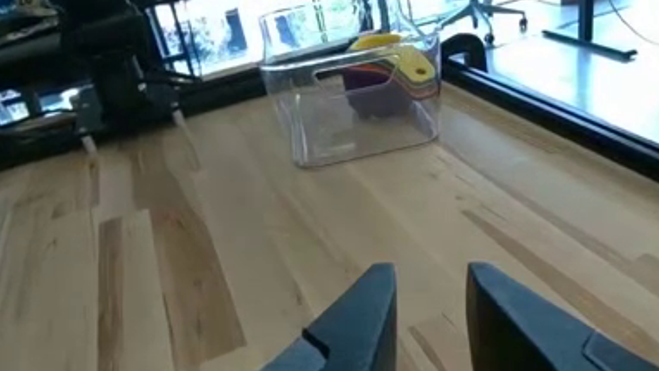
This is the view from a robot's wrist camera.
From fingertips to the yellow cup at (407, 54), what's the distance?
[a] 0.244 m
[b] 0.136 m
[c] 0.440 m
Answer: [c] 0.440 m
